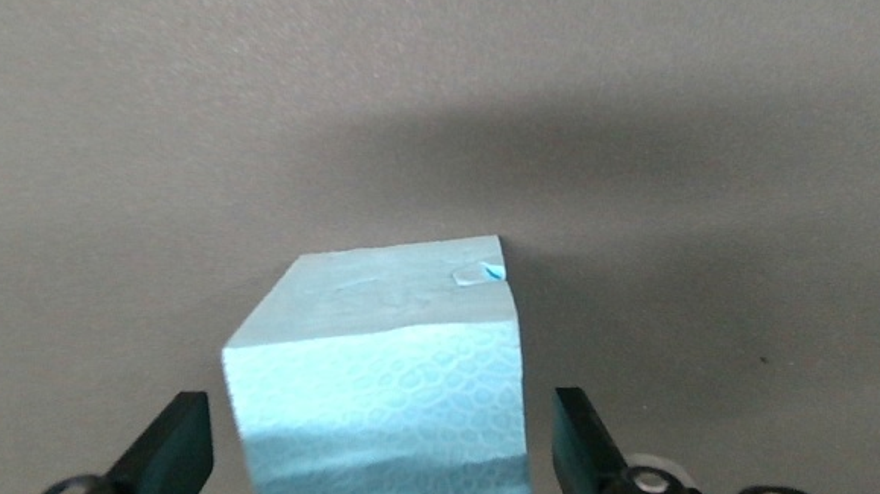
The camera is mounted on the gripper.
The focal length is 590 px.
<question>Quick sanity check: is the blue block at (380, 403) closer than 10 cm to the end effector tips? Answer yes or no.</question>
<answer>Yes</answer>
